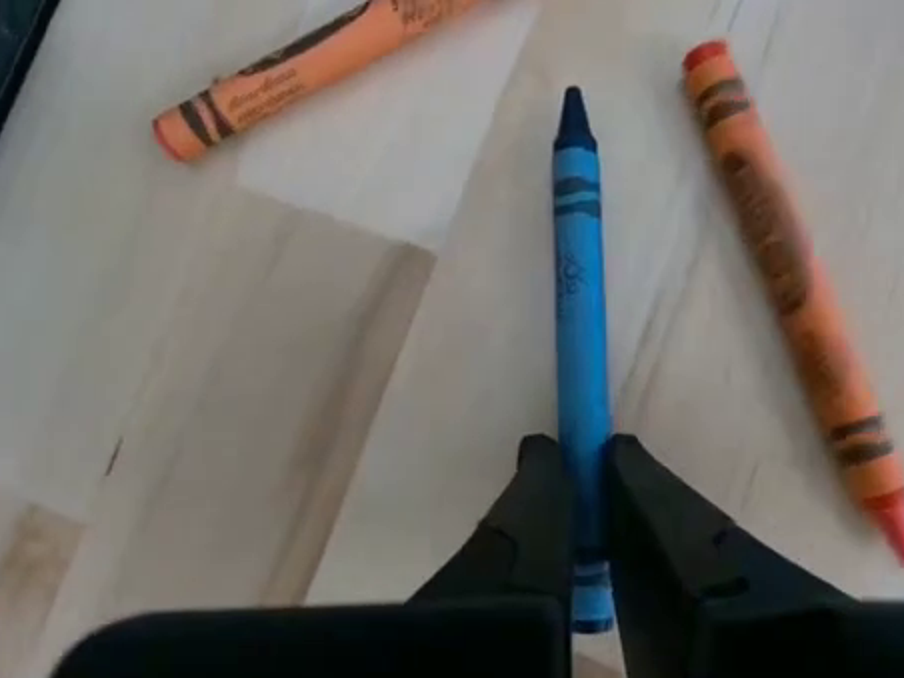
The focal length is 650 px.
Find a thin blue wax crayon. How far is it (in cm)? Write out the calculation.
Pixel: (579, 343)
Opposite edges: (576, 88), (589, 632)
Size in the image = sqrt((589 - 576)**2 + (632 - 88)**2) = 544 px
True size ~ 8.7 cm
Depth = focal length * true size / size in the image = 650 * 8.7 / 544 = 10.4 cm
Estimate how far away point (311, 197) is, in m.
0.114
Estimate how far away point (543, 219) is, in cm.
11.0
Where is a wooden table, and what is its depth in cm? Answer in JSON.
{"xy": [187, 361], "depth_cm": 11.3}
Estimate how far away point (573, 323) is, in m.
0.100
